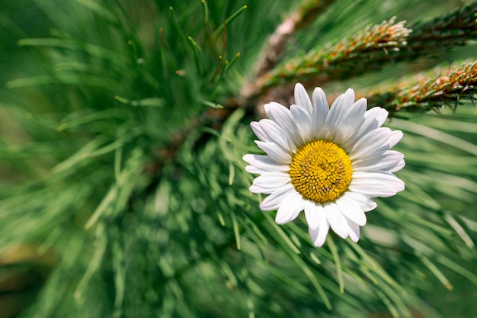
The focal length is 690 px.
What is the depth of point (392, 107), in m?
0.211
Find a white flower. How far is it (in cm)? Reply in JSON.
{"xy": [325, 162], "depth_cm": 20.3}
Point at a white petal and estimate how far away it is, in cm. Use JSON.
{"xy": [376, 184], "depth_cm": 19.7}
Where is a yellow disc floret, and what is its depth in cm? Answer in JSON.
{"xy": [321, 171], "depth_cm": 20.0}
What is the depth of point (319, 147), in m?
0.205
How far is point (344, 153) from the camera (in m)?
0.205
